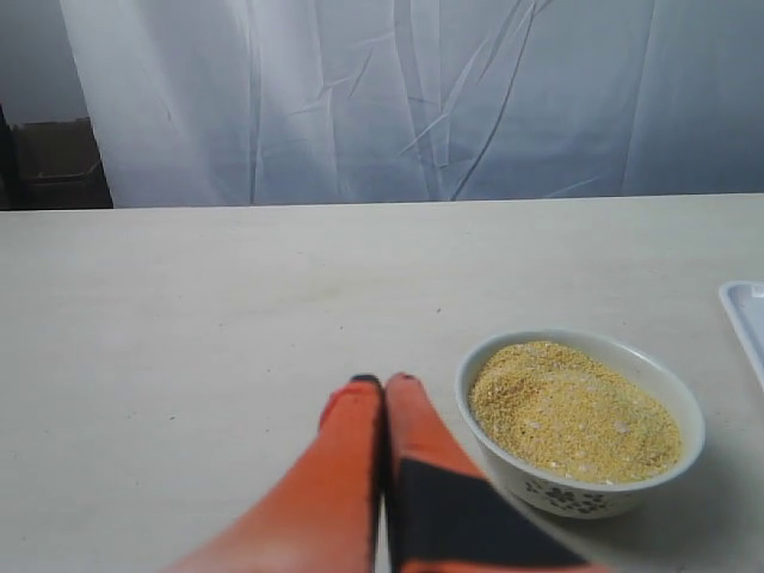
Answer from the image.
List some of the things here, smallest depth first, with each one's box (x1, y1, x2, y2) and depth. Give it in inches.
white bowl: [456, 329, 704, 519], 11.0 in
yellow grain: [469, 341, 682, 483], 12.8 in
white tray: [720, 282, 764, 388], 19.3 in
white plastic sheet: [61, 0, 764, 207], 29.8 in

